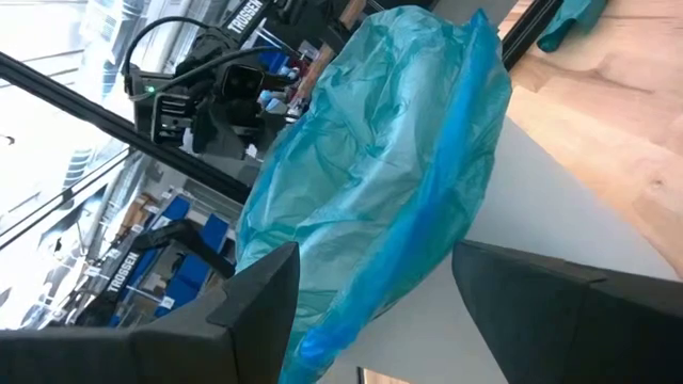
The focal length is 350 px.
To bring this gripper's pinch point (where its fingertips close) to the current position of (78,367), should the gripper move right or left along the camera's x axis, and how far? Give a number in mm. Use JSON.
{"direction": "left", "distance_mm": 39}

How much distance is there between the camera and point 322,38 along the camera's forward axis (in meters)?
0.705

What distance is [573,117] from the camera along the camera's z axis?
45.1cm

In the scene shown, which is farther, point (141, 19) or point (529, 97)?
point (141, 19)

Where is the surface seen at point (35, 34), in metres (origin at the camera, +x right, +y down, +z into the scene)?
(-2.786, -1.450, 3.115)

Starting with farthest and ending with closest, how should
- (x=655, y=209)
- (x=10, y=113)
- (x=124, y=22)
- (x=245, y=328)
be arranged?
(x=124, y=22) → (x=10, y=113) → (x=655, y=209) → (x=245, y=328)

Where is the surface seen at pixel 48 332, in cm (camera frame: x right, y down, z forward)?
(-3.1, 1.4, 3.6)

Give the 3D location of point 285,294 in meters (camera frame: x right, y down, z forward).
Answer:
(-0.015, 0.025, 0.087)

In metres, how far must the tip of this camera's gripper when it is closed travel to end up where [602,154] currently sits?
0.404

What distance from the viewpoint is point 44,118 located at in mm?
3560

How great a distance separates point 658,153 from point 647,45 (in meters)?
0.166

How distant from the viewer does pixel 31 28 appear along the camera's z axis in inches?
119.54

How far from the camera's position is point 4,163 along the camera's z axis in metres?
3.388

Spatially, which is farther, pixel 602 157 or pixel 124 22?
pixel 124 22

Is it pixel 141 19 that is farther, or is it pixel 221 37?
pixel 141 19

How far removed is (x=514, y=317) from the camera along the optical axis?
0.247ft

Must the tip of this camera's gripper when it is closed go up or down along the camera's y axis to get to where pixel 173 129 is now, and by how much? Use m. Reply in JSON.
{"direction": "up", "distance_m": 0.090}

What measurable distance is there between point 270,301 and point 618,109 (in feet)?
1.581

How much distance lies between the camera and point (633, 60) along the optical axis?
16.37 inches

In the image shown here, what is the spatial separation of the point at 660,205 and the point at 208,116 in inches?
17.63

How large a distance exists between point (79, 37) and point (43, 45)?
44.4 centimetres

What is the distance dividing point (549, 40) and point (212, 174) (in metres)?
0.670

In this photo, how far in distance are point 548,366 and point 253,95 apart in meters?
0.416

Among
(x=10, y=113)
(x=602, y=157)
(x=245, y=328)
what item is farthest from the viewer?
(x=10, y=113)

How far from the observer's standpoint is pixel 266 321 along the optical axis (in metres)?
0.074

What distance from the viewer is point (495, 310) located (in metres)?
0.083

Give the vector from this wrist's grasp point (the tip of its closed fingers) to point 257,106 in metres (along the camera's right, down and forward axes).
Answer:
(-0.115, -0.127, 0.314)
